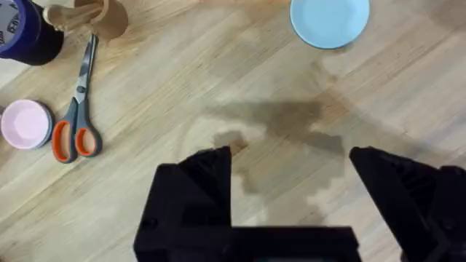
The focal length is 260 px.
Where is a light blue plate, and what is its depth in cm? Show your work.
Location: (329, 20)
Endpoints: (292, 24), (365, 24)
Size in the image = 365 − 292 = 73 px
Physical size ≈ 10.6 cm
Depth = focal length × physical size / size in the image = 260 × 10.6 / 73 = 37.8 cm
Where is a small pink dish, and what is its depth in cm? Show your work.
Location: (25, 124)
Endpoints: (27, 99), (27, 149)
Size in the image = 149 − 99 = 50 px
Physical size ≈ 8.0 cm
Depth = focal length × physical size / size in the image = 260 × 8.0 / 50 = 41.6 cm
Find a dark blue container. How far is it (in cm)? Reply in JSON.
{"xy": [22, 33], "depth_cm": 36.5}
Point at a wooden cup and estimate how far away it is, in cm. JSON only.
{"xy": [95, 15], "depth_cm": 37.9}
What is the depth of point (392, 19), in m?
0.40
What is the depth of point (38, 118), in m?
0.43
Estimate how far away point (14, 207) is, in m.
0.44
